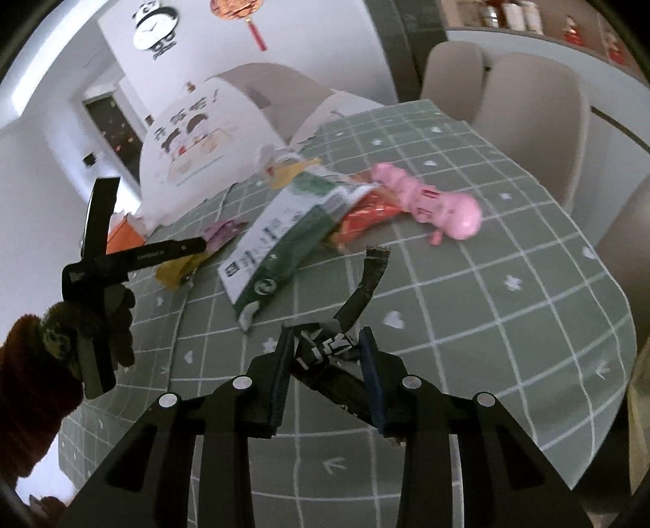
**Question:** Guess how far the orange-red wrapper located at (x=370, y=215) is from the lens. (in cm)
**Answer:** 21.3 cm

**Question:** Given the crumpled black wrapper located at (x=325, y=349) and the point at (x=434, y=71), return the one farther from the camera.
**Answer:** The point at (x=434, y=71)

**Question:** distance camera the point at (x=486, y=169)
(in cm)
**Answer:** 23.4 cm

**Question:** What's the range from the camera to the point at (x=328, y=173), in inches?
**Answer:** 8.8 in

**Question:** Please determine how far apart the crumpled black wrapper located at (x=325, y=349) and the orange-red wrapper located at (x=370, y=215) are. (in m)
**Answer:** 0.138 m

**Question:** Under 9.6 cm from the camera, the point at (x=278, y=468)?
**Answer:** No

